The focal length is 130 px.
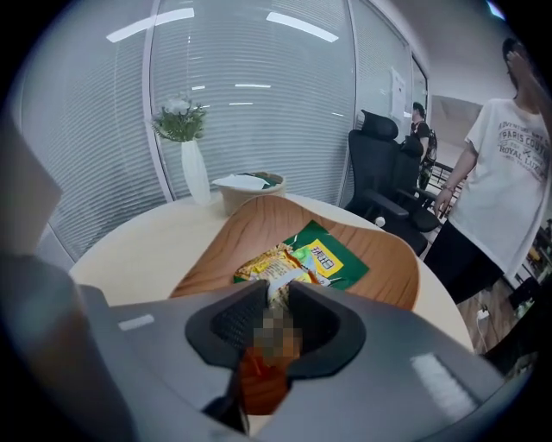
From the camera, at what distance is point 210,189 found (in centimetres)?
57.7

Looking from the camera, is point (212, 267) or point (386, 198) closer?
point (212, 267)

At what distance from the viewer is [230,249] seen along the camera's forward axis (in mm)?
173

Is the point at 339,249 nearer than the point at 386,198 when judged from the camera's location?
Yes

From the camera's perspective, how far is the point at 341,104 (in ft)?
1.91

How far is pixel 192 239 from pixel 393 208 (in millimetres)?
698

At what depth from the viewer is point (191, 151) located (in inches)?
12.80

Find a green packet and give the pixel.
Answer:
(334,259)

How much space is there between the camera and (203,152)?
0.49 metres

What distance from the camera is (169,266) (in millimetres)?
202

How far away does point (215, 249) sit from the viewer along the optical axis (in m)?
0.16

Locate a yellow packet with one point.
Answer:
(271, 264)

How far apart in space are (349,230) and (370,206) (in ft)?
1.63

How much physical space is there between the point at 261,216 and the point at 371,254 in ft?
0.56

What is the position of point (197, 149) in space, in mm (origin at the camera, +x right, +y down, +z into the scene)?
(-244, -208, 335)

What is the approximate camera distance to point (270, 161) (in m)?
0.62

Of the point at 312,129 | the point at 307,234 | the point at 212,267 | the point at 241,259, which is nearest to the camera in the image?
the point at 212,267

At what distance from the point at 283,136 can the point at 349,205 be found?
1.996ft

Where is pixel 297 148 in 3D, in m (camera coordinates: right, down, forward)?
(0.112, -0.369, 0.644)
